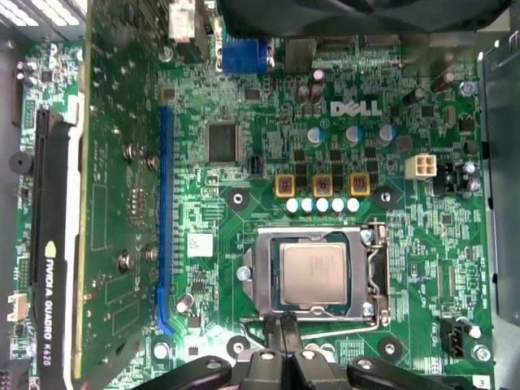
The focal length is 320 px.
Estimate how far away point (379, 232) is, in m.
0.158
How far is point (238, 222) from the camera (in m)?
0.165
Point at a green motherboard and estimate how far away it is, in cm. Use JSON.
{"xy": [269, 171], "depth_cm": 16.6}
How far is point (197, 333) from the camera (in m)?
0.162
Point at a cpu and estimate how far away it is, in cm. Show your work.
Position in the image: (314, 273)
Endpoints: (280, 274), (346, 274)
Span in the image = 346 - 280 = 66 px
Physical span ≈ 3.2 cm
Distance from the camera = focal length · physical span / span in the image = 320 · 3.2 / 66 = 15.5 cm
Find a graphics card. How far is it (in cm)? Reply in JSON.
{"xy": [54, 243], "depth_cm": 9.7}
